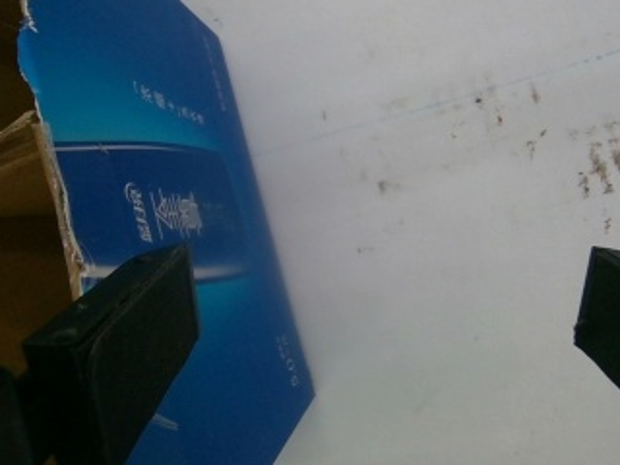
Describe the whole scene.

A blue cardboard box with white printed characters sits on the left, with a torn edge showing its brown inside. It rests on a white surface that has dark smudges and specks and a faint blue line. Black gripper fingers show at the left and right edges of the view.

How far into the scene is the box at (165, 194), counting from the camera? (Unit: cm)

17.2 cm.

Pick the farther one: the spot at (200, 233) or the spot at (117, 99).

The spot at (200, 233).

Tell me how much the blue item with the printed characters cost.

I can't tell its price from the photo.

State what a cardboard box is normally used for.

Packaging and holding items.

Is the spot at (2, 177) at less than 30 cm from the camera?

Yes.

